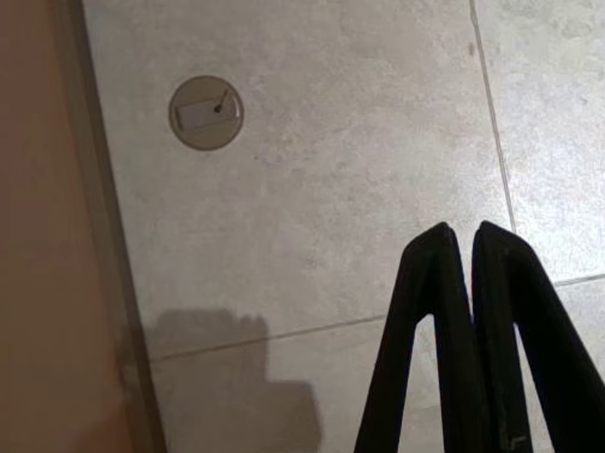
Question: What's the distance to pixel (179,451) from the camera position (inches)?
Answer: Approximately 24.3 inches.

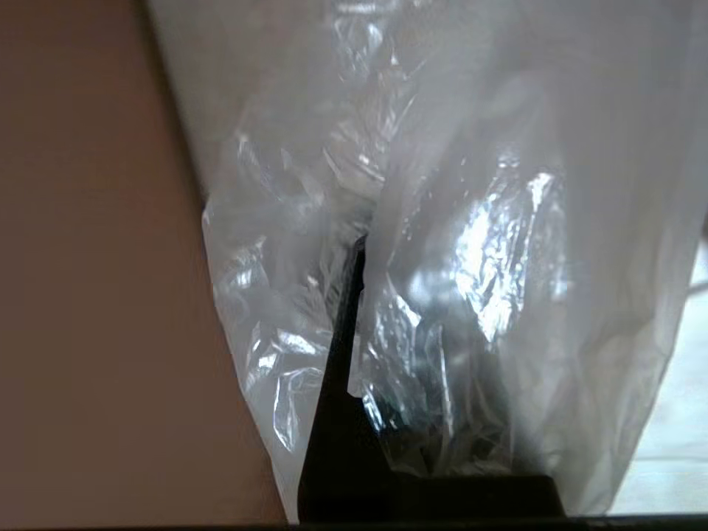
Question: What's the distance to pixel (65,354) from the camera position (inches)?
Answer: Approximately 30.2 inches.

